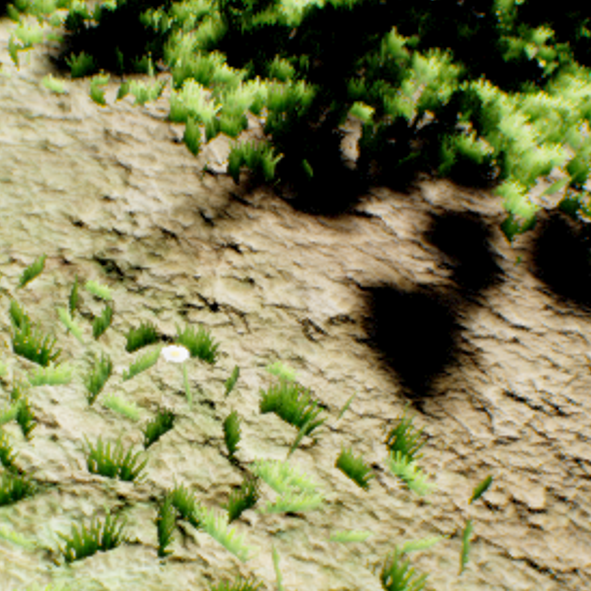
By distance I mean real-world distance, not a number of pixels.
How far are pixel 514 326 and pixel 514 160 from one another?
85cm

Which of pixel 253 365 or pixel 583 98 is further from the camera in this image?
pixel 583 98

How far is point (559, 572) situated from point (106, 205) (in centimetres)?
135

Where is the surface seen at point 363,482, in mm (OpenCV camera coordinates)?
(114, 338, 1234)

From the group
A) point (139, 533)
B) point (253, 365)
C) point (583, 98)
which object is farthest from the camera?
point (583, 98)

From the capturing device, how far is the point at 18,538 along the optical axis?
93 centimetres

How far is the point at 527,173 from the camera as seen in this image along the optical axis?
2482 mm

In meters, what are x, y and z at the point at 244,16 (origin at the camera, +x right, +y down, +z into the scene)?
(-0.23, -1.11, 2.95)

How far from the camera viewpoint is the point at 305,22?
311 cm

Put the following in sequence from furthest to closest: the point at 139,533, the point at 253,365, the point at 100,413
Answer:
1. the point at 253,365
2. the point at 100,413
3. the point at 139,533

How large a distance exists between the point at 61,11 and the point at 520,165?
6.05ft

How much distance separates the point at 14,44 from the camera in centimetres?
236

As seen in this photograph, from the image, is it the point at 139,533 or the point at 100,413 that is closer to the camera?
the point at 139,533

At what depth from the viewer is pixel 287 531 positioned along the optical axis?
116 cm

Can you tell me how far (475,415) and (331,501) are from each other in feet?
1.64

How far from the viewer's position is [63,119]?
7.11ft

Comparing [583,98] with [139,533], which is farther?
[583,98]

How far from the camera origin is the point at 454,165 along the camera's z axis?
262cm

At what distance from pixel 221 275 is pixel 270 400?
534 mm

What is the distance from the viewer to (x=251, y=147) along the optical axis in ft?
7.68

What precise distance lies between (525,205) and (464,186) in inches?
8.1

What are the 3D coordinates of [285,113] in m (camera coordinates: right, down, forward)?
(-0.05, -0.58, 2.36)

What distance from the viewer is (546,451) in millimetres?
1582
